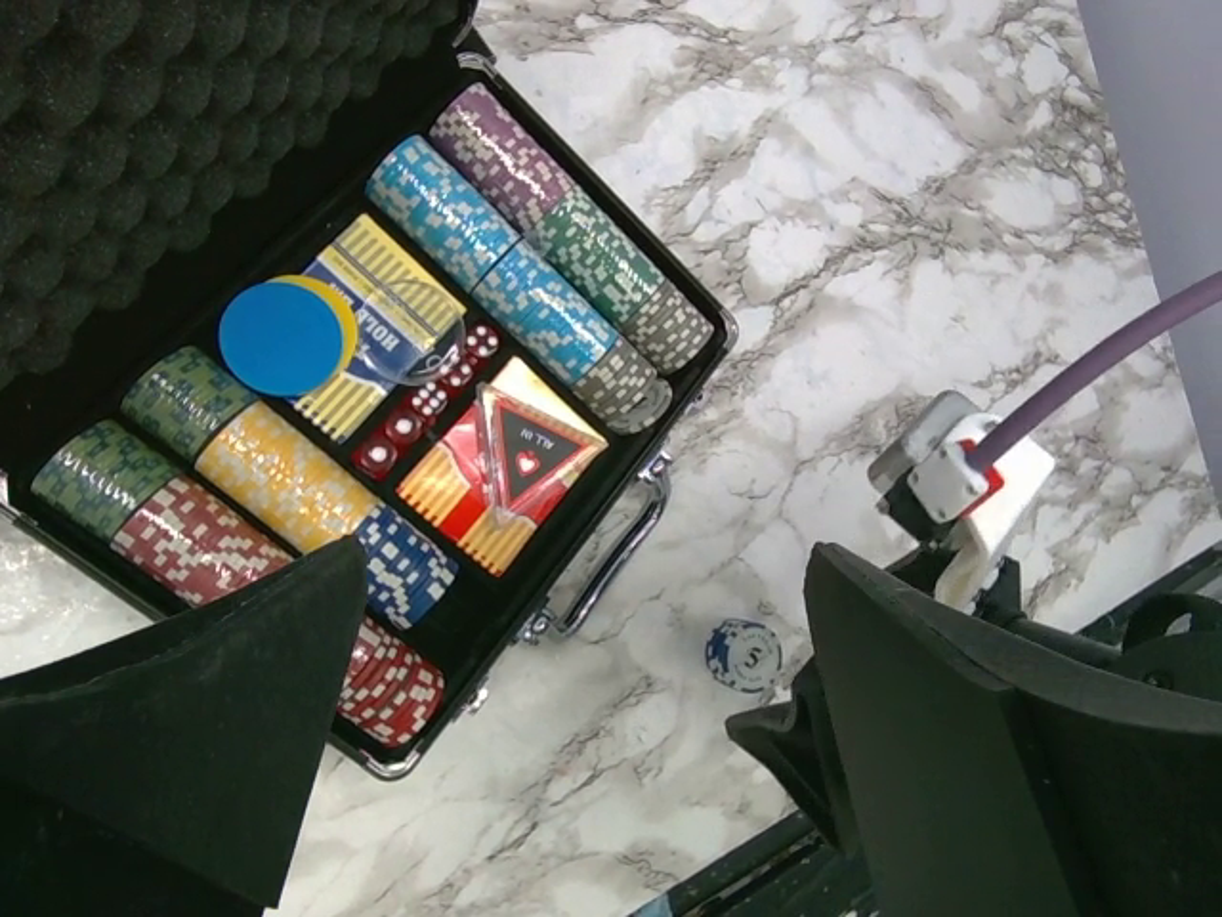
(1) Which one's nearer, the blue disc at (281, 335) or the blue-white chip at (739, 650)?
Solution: the blue disc
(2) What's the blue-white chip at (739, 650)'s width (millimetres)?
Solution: 45 millimeters
